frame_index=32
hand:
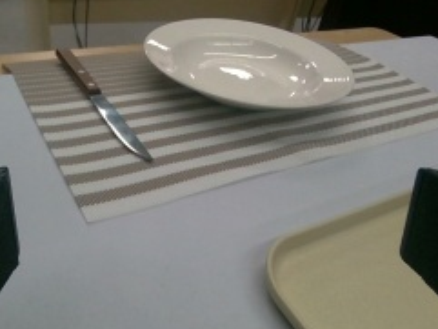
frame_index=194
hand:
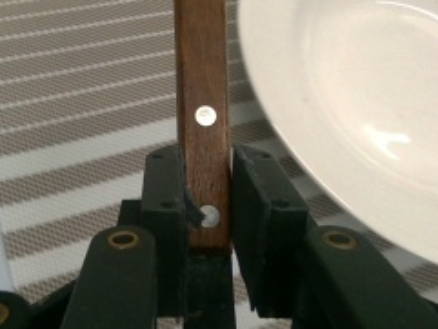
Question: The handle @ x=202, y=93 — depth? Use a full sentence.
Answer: The distance from the camera to the handle @ x=202, y=93 is 3.9 inches.

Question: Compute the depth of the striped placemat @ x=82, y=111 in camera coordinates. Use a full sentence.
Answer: Looking through the camera, the striped placemat @ x=82, y=111 is about 7.2 inches away.

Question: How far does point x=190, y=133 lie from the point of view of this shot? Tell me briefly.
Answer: Measured from the camera, point x=190, y=133 is 3.9 inches away.

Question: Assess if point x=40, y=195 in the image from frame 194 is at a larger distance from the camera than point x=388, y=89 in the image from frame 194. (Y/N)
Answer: N

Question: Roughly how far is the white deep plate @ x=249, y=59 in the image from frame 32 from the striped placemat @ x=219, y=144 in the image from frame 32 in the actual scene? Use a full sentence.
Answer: The actual distance between the white deep plate @ x=249, y=59 in the image from frame 32 and the striped placemat @ x=219, y=144 in the image from frame 32 is close to 6.6 inches.

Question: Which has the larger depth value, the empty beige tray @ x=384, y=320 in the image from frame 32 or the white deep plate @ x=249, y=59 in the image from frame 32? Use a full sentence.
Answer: Looking at the empty beige tray @ x=384, y=320 in the image from frame 32 and the white deep plate @ x=249, y=59 in the image from frame 32, the one further back is the white deep plate.

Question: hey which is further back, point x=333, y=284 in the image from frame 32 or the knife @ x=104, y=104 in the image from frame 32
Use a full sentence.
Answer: Depth comparison of point x=333, y=284 in the image from frame 32 and the knife @ x=104, y=104 in the image from frame 32: the farther is the knife @ x=104, y=104 in the image from frame 32.

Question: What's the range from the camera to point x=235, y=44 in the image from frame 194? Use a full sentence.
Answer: The distance between the lens and point x=235, y=44 in the image from frame 194 is 8.8 inches.

